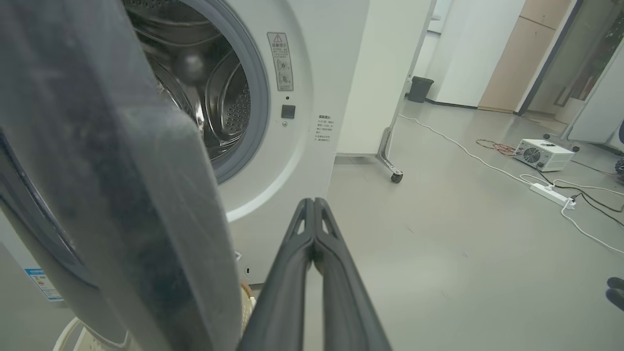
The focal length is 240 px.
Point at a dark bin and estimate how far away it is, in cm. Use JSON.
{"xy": [419, 89], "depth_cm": 333.7}
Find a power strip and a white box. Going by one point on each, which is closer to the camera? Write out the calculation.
Power strip: pixel (553, 195), depth ≈ 132.2 cm
White box: pixel (544, 155), depth ≈ 163.9 cm
Depths: 132.2 < 163.9
Answer: power strip
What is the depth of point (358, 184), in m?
1.16
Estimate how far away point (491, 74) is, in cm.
327.3
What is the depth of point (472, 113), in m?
3.04
